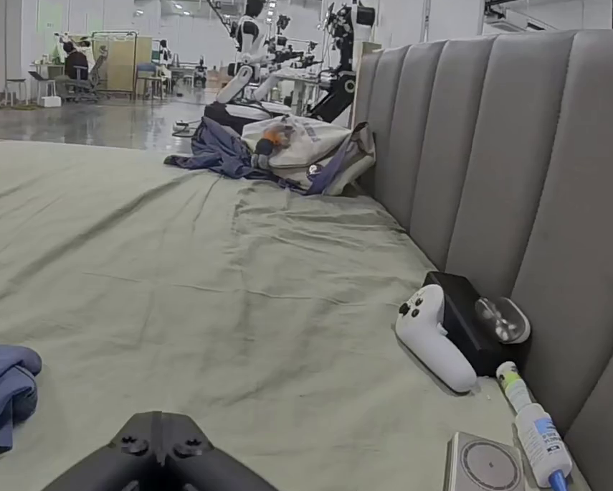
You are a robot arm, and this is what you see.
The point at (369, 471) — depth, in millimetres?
The point at (369, 471) is at a depth of 264 mm.
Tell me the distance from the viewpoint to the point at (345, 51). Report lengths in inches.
The camera sees the point at (345, 51) at a depth of 97.9 in.
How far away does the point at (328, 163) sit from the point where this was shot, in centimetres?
Along the camera's viewing axis, the point at (328, 163) is 91.2 cm out.
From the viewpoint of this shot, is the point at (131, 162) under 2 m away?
Yes
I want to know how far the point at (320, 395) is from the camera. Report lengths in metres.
From the viewpoint of this photo, the point at (320, 395) is 0.327 m away.
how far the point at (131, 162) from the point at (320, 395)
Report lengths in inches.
The distance from the point at (131, 162) to the point at (320, 395) is 32.1 in.
